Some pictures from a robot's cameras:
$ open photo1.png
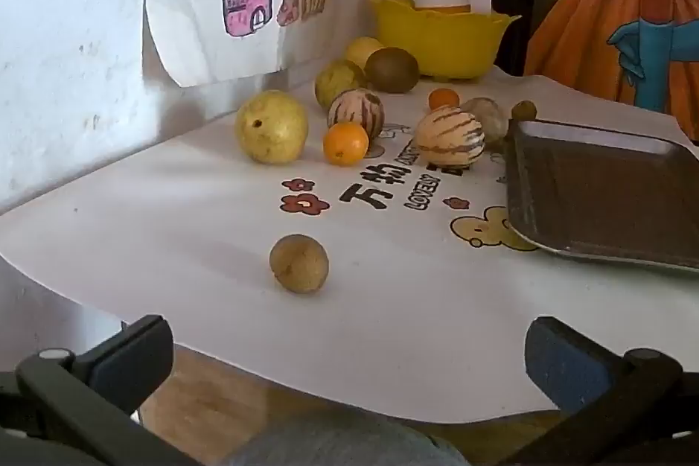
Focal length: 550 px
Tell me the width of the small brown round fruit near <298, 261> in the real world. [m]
0.028
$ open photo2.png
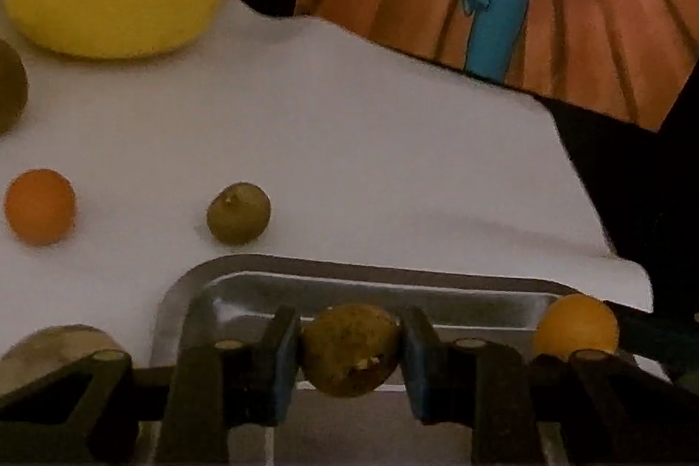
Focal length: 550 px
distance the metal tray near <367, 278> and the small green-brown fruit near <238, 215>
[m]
0.062
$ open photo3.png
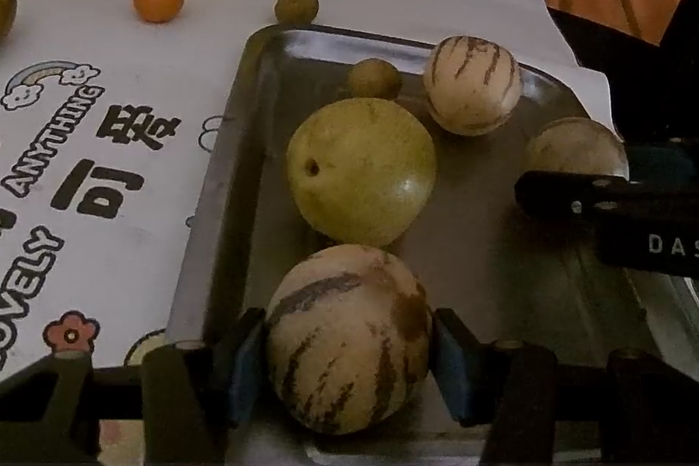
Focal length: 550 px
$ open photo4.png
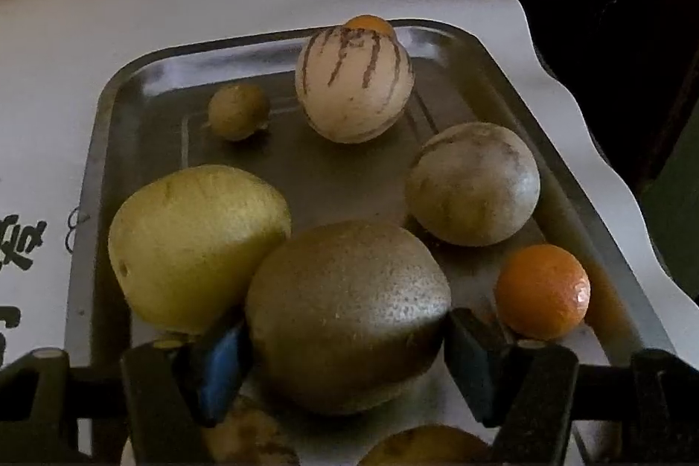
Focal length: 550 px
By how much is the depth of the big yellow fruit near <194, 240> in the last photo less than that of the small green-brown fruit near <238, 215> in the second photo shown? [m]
0.087
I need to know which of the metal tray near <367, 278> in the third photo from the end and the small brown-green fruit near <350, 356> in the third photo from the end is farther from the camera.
metal tray
